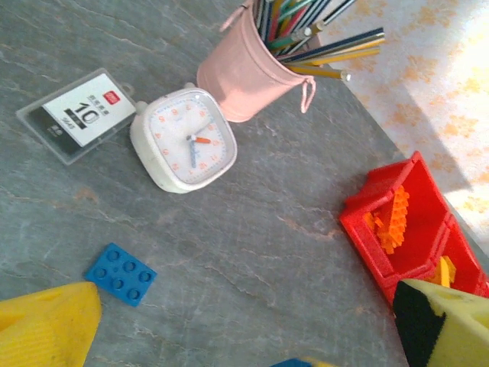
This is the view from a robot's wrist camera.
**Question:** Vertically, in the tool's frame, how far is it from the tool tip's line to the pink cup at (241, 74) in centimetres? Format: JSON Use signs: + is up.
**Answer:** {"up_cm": 4.0}

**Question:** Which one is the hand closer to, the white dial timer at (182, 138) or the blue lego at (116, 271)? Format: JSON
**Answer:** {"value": "blue lego"}

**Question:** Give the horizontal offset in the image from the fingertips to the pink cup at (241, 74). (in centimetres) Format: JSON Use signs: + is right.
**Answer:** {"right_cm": -0.4}

